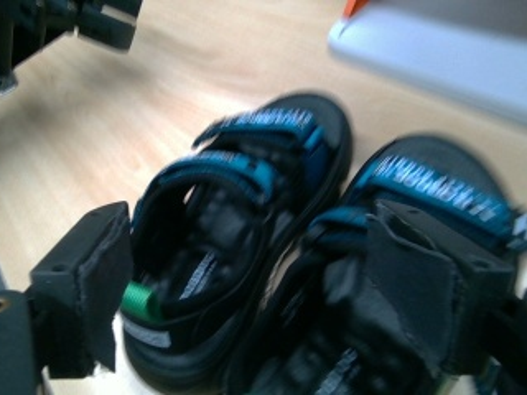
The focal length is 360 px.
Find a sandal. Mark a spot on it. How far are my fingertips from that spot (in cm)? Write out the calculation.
Where the fingertips would meet: pixel (246, 218), depth ≈ 11.2 cm
Sandal: pixel (213, 211), depth ≈ 19.6 cm
Ahead = object depth - fingertip depth = 19.6 - 11.2 = 8.4 cm
Right of the fingertips ≈ -1.2 cm
Down from the fingertips ≈ 0.1 cm
Distance = √(ahead² + right² + down²) = √(8.4² + (-1.2)² + 0.1²) = 8.5 cm
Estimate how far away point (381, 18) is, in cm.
29.2
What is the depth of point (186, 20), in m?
0.388
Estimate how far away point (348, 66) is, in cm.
28.4
